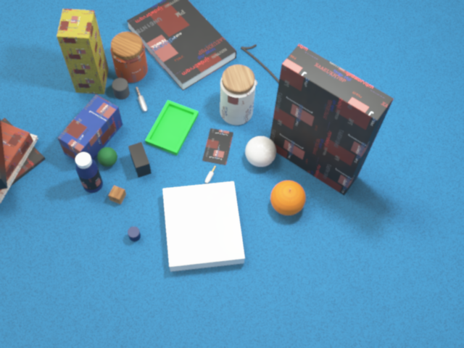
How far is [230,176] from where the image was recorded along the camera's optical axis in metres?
1.371

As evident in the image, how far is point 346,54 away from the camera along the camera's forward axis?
60.20 inches

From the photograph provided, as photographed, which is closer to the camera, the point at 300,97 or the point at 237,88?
the point at 300,97

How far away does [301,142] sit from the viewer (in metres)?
1.298

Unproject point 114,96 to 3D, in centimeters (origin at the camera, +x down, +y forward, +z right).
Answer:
(-17.9, 145.6, -27.1)

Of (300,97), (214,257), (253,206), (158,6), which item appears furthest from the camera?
(158,6)

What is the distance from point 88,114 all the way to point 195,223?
33.2 centimetres

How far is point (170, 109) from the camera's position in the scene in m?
1.441

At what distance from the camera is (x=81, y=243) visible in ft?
4.240

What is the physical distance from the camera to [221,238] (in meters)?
1.271

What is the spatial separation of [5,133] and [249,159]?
20.58 inches

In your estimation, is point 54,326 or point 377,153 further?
point 377,153

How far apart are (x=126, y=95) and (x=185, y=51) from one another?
0.176 metres

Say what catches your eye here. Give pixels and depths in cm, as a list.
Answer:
- ball (107, 156): 133.9 cm
- block (140, 159): 133.0 cm

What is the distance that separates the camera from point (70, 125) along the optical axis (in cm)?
133.3

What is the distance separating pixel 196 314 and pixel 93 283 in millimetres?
215

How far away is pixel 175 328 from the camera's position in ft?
3.999

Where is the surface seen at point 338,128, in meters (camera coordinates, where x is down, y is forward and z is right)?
(-0.085, 1.173, 0.200)
